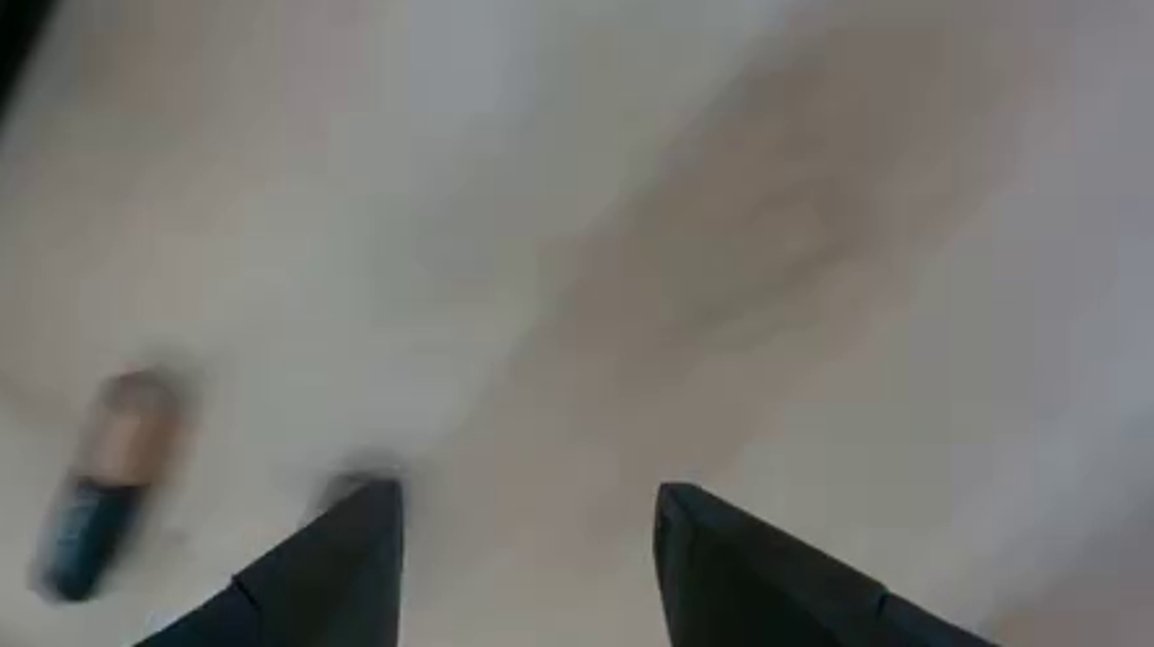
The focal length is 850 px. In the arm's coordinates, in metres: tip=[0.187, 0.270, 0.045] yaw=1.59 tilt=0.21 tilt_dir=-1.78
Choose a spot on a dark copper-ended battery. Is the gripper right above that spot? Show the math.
Dark copper-ended battery: pixel (110, 482)
Going straight down, the gripper lands at: (570, 408)
Error right in the image ≈ -0.094 m
Error up in the image ≈ -0.020 m
Image right, in the arm's axes = (cos(yaw), sin(yaw)) = (cos(1.59), sin(1.59)) = (-0.019, 1.000)
Image up, in the arm's axes = (-sin(yaw), cos(yaw)) = (-1.000, -0.019)
Move = error right · image right + error up · image up = -0.094 · (-0.019, 1.000) + (-0.020) · (-1.000, -0.019) = (0.022, -0.094) m
Goal = tip + move = (0.187, 0.270) + (0.022, -0.094) = (0.209, 0.176) m
Distance to move = √(0.022² + (-0.094)²) = 0.097 m
Lined up (within 0.02 m)? 0.097 ≥ 0.02, so no
